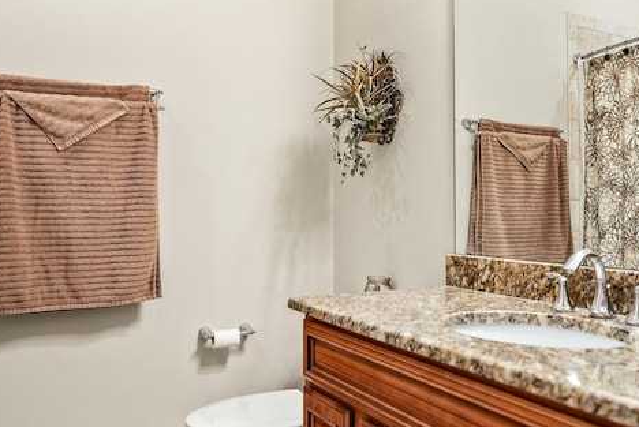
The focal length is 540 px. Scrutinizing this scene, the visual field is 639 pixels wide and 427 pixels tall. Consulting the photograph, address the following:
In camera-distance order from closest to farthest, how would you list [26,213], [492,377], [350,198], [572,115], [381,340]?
1. [492,377]
2. [381,340]
3. [572,115]
4. [26,213]
5. [350,198]

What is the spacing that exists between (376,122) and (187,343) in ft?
3.90

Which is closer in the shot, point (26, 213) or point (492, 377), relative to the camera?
point (492, 377)

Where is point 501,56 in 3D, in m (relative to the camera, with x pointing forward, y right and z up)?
(1.68, 0.57, 0.49)

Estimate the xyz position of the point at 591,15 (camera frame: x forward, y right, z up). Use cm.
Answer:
(142, 73, 53)

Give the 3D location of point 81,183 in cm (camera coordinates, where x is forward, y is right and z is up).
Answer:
(204, -87, 11)

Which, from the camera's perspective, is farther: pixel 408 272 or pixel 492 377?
pixel 408 272

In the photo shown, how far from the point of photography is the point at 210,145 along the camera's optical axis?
7.63 feet

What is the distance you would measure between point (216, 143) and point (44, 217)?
0.71 meters

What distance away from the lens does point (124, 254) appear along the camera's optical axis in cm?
209

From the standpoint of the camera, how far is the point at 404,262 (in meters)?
2.04

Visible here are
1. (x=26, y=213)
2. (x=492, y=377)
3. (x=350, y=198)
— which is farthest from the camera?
(x=350, y=198)

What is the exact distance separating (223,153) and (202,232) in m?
0.35

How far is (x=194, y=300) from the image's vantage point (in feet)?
7.52

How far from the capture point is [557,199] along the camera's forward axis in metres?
1.50

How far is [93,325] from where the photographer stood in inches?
83.4

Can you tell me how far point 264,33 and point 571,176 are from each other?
1.53m

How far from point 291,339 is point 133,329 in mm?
693

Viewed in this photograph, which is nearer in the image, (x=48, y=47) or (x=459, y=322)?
(x=459, y=322)

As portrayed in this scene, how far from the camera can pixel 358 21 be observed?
2.37m

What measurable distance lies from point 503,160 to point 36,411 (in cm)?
187

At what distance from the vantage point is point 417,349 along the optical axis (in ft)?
3.37

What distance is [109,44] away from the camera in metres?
2.17
